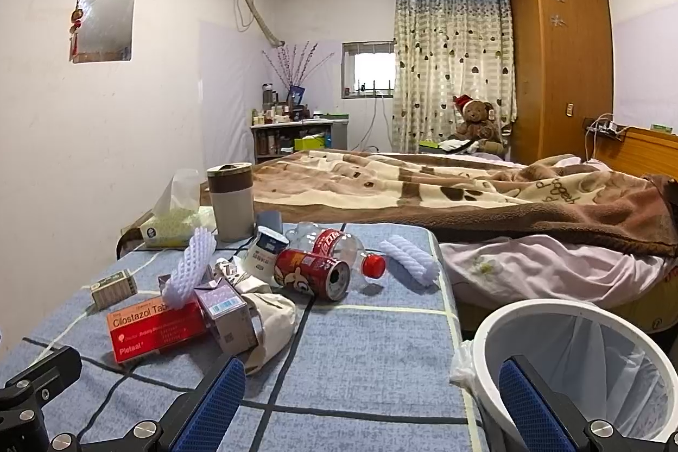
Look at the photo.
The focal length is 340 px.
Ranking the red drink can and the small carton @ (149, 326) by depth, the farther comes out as the red drink can.
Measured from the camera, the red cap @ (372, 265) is forty-one centimetres away.
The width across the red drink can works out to five centimetres.
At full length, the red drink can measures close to nine centimetres.
